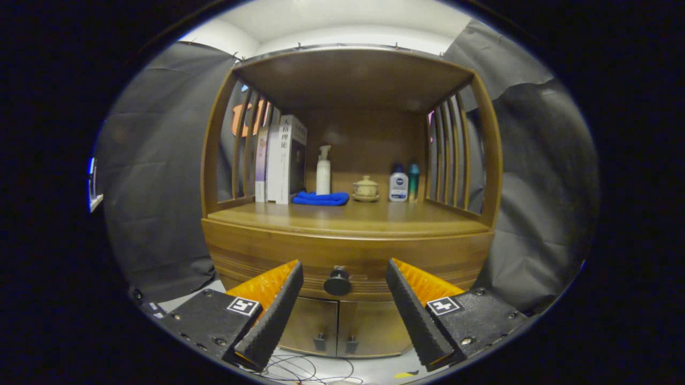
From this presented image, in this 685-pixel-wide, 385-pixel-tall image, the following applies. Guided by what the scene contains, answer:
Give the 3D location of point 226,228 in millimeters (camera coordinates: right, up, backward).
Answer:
(-212, -67, -241)

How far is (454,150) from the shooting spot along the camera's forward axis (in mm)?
373

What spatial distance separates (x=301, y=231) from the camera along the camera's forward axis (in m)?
0.246

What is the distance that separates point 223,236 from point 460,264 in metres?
0.423

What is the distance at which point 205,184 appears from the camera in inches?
10.24

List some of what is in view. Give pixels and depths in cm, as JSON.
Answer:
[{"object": "countertop", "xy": [353, 216], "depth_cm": 34.0}, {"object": "white pump bottle", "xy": [323, 172], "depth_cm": 57.6}, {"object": "saucer", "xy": [365, 199], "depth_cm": 56.0}, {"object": "folded blue cloth", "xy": [321, 198], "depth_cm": 50.5}]

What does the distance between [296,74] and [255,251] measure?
45.7 cm

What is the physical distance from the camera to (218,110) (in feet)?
0.801

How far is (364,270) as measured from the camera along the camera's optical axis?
0.775 feet

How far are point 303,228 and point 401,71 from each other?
440mm

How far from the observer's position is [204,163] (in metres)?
0.248

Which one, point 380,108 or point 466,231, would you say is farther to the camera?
point 380,108

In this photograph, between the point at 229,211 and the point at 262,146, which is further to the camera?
the point at 262,146

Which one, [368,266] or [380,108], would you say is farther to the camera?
[380,108]

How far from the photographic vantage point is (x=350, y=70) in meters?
0.304

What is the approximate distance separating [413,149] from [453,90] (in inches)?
12.60

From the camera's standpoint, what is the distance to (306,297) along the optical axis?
0.251 metres

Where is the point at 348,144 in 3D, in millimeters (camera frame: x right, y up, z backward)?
(2, 217, -614)
